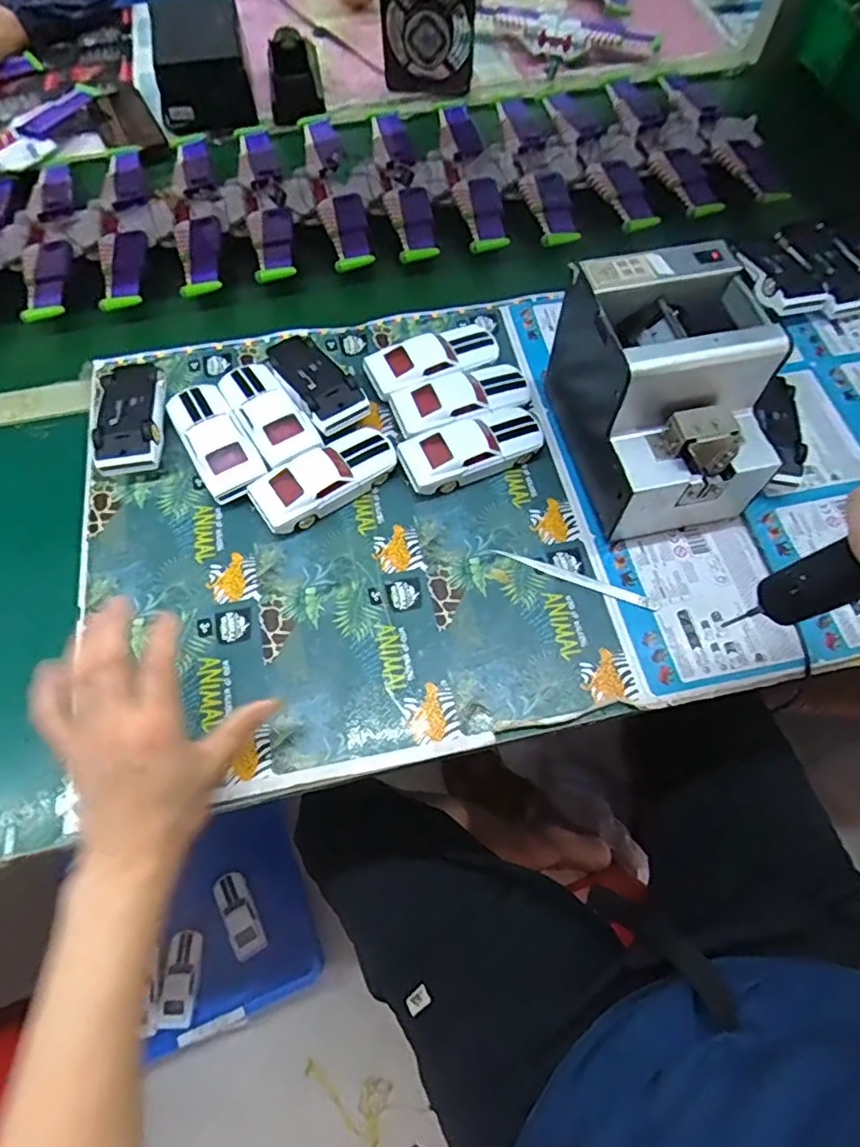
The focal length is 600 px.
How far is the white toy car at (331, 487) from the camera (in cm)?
52.8
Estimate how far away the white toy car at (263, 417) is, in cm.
55.9
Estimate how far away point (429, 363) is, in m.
0.57
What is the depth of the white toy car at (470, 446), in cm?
53.9
